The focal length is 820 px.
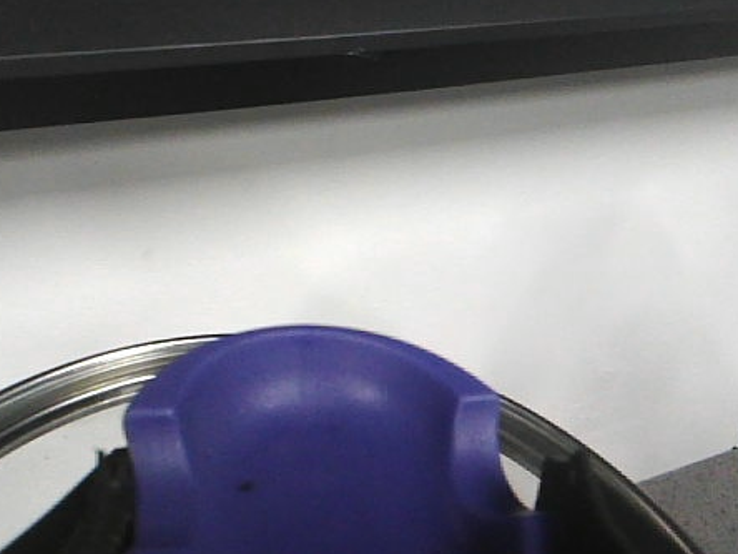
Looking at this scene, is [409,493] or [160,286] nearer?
[409,493]

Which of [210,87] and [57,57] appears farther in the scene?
[210,87]

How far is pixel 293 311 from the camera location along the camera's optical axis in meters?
0.371

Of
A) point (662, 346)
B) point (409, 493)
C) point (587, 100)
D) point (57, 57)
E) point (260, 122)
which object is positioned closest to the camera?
point (409, 493)

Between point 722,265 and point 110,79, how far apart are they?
1.292ft

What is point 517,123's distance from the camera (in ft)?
1.285

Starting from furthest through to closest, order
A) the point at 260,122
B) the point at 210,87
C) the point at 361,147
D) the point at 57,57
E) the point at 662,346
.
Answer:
the point at 662,346
the point at 361,147
the point at 260,122
the point at 210,87
the point at 57,57

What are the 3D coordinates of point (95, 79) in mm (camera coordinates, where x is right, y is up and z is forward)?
(-79, 57, 237)

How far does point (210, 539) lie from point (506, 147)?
0.313 metres

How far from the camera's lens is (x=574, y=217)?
1.416ft

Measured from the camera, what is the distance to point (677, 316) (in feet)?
1.647

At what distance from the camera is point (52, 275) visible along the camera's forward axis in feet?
1.033

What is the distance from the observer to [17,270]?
0.308 metres

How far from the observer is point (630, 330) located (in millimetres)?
487

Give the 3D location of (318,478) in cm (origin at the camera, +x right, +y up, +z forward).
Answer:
(-0.8, -3.0, 12.3)

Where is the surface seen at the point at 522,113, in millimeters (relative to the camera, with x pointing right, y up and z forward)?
(73, 77, 391)

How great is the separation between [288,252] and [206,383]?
238mm

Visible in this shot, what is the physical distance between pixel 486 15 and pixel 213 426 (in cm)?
21.2

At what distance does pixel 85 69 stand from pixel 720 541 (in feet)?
1.533

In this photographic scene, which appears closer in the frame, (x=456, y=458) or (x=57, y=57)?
(x=456, y=458)

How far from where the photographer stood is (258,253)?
0.354 m

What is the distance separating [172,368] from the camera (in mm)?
124

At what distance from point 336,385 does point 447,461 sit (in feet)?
0.073
